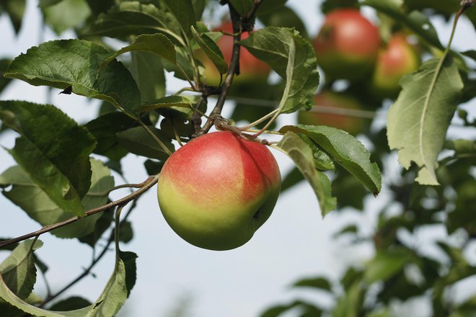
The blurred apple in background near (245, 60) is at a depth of 937 mm.
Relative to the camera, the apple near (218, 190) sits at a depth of 539 mm.
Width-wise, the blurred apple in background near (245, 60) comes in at 59 mm.
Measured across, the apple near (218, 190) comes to 71 mm.
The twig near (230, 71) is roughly 8 mm across.
